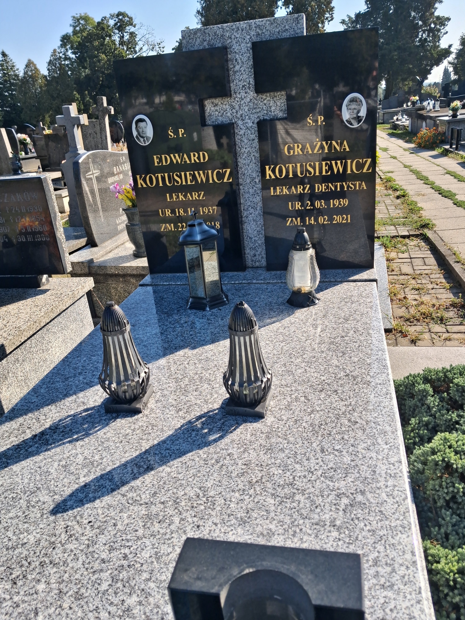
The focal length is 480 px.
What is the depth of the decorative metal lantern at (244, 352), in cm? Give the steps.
Edge pixels: (244, 301), (244, 415)
Actual size ≈ 27.8 cm
Size in the image = 415 − 301 = 114 px
Distance = focal length × actual size / size in the image = 480 × 27.8 / 114 = 117.1 cm
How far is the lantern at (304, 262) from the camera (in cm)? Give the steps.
Edge pixels: (302, 227), (302, 307)
Actual size ≈ 29.1 cm
Size in the image = 307 − 227 = 80 px
Distance = focal length × actual size / size in the image = 480 × 29.1 / 80 = 174.6 cm
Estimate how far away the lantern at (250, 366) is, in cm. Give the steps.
Edge pixels: (243, 301), (239, 415)
Actual size ≈ 27.8 cm
Size in the image = √((243 − 239)² + (415 − 301)²) = 114 px
Distance = focal length × actual size / size in the image = 480 × 27.8 / 114 = 117.1 cm
